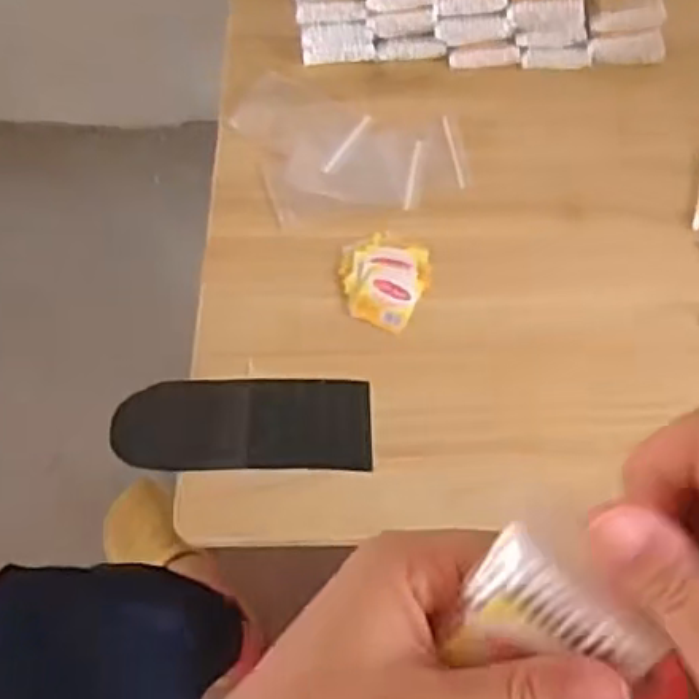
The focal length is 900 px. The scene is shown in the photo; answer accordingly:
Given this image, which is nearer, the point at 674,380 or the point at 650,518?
the point at 650,518

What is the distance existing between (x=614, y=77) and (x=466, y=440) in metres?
0.332

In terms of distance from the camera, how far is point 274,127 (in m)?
0.703

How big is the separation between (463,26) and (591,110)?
0.403 ft

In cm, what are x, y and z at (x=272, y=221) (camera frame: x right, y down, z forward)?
(-5.7, -9.5, 66.2)

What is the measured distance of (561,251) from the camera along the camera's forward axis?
64.9 cm

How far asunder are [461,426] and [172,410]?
19.4 cm

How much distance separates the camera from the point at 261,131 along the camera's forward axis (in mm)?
701

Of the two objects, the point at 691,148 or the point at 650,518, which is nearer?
the point at 650,518

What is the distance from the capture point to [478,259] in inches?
25.36

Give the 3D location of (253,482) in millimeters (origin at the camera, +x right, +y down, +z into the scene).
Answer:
(-61, 83, 579)

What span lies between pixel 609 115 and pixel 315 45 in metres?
0.243

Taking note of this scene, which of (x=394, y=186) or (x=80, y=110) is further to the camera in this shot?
(x=80, y=110)

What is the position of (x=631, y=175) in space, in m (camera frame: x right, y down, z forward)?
(0.216, -0.133, 0.674)

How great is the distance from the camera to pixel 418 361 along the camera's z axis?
0.624 m

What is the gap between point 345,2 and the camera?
2.292 ft

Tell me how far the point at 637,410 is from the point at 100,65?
4.444 feet

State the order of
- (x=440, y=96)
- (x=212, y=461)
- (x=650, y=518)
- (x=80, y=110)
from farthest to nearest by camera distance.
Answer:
(x=80, y=110), (x=440, y=96), (x=212, y=461), (x=650, y=518)

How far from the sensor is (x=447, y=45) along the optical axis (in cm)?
72.1

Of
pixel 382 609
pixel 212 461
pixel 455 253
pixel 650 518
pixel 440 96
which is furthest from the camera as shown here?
pixel 440 96

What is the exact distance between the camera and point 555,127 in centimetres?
69.6

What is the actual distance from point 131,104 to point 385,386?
4.183ft

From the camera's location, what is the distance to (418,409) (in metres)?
0.615
